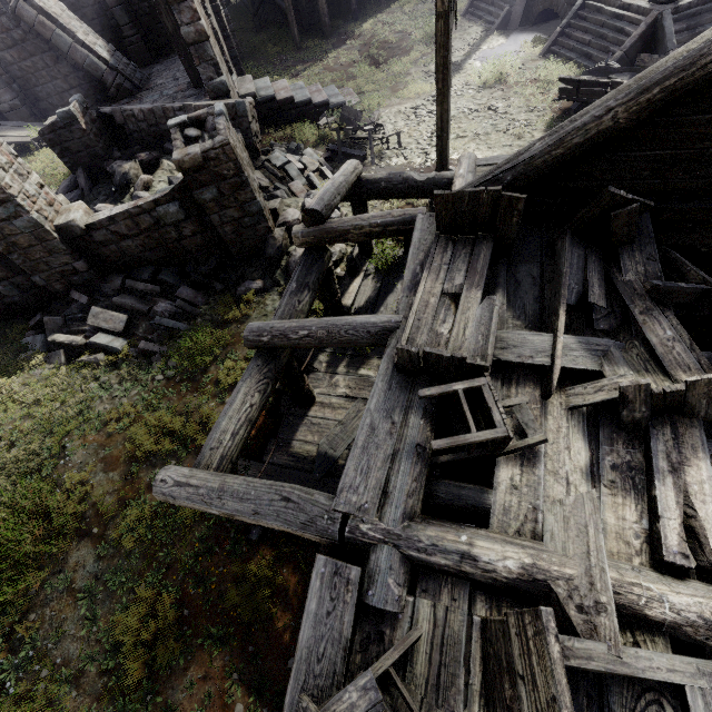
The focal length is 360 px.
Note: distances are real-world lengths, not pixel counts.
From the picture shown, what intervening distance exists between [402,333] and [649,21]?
1635 cm

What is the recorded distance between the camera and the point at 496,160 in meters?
6.48

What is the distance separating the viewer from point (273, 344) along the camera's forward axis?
5090 millimetres

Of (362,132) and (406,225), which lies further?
(362,132)

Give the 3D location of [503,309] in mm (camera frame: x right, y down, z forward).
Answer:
(1739, -545, 4199)

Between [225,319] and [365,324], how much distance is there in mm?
6081

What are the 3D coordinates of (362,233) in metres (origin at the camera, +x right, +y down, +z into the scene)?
(0.10, -2.01, 5.83)

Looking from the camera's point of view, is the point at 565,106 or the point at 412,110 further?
the point at 412,110

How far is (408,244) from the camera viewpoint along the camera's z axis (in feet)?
30.4

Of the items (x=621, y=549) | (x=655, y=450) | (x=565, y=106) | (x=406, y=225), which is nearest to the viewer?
(x=621, y=549)

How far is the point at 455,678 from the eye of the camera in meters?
2.46

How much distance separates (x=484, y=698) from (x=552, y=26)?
80.2 ft

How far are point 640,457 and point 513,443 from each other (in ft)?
3.32

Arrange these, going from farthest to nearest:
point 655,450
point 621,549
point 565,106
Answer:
point 565,106 → point 655,450 → point 621,549

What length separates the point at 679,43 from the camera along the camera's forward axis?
12125mm

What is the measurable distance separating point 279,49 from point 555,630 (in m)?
29.6

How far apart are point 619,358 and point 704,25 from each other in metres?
16.9

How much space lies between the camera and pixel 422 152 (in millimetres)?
12711

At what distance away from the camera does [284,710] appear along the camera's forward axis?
2.46m

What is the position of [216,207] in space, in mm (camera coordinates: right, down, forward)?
(-3438, -3657, 8766)

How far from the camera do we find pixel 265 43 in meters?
22.9

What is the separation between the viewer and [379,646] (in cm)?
263

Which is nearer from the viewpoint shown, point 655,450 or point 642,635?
point 642,635
